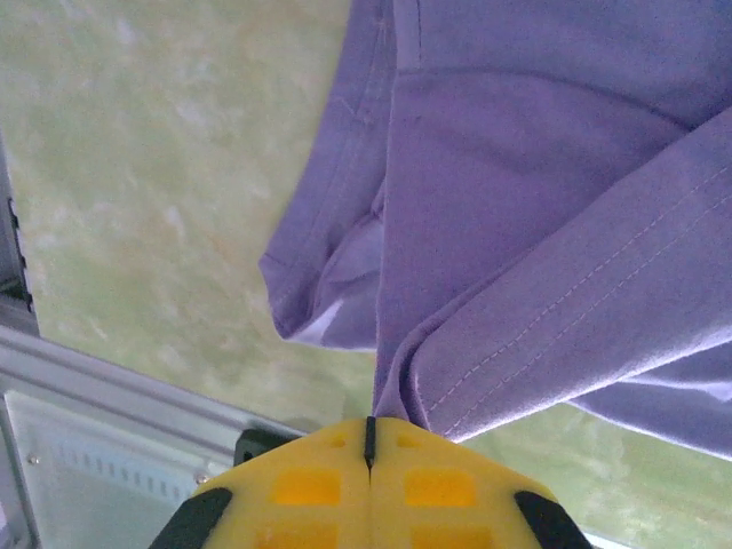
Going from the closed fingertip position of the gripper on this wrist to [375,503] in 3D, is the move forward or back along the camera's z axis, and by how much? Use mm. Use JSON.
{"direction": "back", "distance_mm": 33}

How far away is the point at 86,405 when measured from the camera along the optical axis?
325 millimetres

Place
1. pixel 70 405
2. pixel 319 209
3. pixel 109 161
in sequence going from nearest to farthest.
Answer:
1. pixel 319 209
2. pixel 109 161
3. pixel 70 405

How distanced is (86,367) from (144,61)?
0.701ft

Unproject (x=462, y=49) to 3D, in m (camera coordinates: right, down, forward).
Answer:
(0.035, -0.080, 0.160)

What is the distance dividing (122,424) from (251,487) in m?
0.315

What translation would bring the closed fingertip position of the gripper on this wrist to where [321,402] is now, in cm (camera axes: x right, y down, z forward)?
(-2.8, 4.7, 17.4)

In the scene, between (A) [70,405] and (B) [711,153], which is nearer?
(B) [711,153]

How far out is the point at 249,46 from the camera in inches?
7.24

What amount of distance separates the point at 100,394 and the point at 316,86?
0.879ft

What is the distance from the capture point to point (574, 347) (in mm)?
144

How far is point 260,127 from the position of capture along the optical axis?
0.199 m

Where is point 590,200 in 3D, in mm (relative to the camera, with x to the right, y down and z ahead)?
(83, -27, 164)

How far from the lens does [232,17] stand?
0.591 feet

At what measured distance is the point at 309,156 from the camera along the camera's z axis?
198 millimetres

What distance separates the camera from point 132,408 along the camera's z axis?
31.4 centimetres

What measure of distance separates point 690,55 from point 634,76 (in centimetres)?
1.6

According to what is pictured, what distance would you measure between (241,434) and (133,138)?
194mm

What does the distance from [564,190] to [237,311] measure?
0.580 ft

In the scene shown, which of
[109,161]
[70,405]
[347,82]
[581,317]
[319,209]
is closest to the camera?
[581,317]

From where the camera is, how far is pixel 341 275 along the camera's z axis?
20.5 cm

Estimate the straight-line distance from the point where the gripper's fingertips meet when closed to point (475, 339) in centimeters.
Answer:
5.8

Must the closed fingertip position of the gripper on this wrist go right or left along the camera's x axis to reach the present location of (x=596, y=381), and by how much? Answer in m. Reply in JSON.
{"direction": "right", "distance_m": 0.074}

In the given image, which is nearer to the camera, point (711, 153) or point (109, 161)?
point (711, 153)

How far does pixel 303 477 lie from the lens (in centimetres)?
7.1

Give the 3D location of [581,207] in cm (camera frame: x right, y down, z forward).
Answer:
(8.0, -2.5, 16.5)

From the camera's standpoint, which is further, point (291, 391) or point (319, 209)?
point (291, 391)
